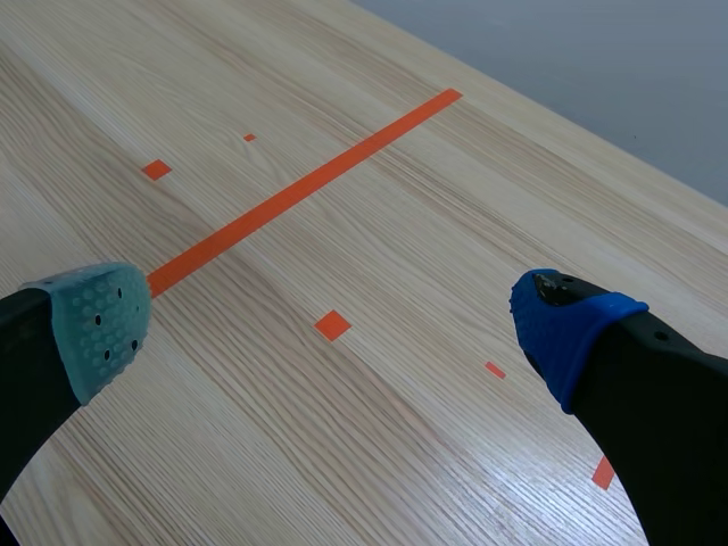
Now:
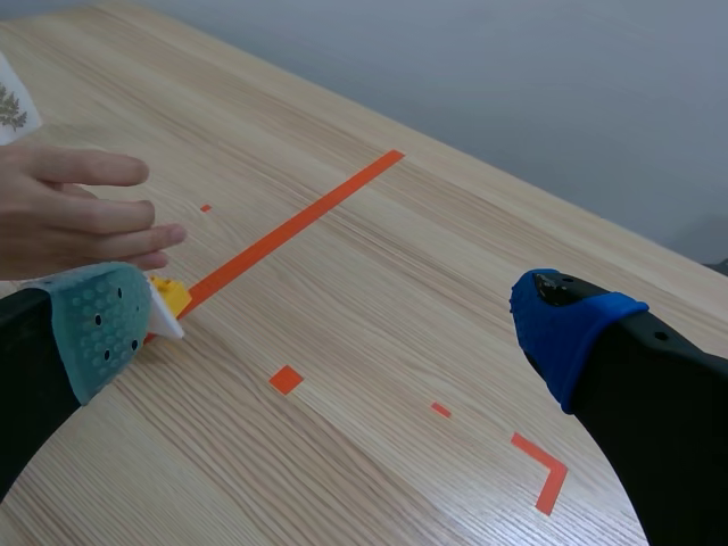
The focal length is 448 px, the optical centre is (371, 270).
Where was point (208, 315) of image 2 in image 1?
[251, 251]
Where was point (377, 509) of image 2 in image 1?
[424, 467]
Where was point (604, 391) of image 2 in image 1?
on the gripper
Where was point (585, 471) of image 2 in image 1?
hidden
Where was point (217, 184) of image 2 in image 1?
[262, 113]
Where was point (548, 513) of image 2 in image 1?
[605, 487]
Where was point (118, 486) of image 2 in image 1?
[159, 420]
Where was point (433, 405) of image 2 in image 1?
[487, 365]
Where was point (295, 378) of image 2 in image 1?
[342, 324]
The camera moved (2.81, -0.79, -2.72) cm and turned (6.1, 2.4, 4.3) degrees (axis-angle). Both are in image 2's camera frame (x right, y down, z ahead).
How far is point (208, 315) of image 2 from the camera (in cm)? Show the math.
Same point in image 1: (251, 251)
Lens distortion: small
Without the rotation = (251, 251) rotated by (-6.1, -2.4, -4.3) degrees = (231, 309)
Disparity in x = 231 − 208 = 23 px
Pixels from centre = 231 − 371 = -140 px
Depth = (focal length × move right − pixels from centre × move ahead) ÷ disparity = (448 × 2.81 − (-140) × (-2.72)) ÷ 23 = (1258.88 − 380.8) ÷ 23 = 878.08 ÷ 23 = 38.2 cm
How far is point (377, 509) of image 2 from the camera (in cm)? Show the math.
Same point in image 1: (424, 467)
Lens distortion: small
Without the rotation = (424, 467) rotated by (-6.1, -2.4, -4.3) degrees = (425, 522)
Disparity in x = 425 − 377 = 48 px
Pixels from centre = 425 − 371 = 54 px
Depth = (focal length × move right − pixels from centre × move ahead) ÷ disparity = (448 × 2.81 − 54 × (-2.72)) ÷ 48 = (1258.88 − (-146.88)) ÷ 48 = 1405.76 ÷ 48 = 29.3 cm
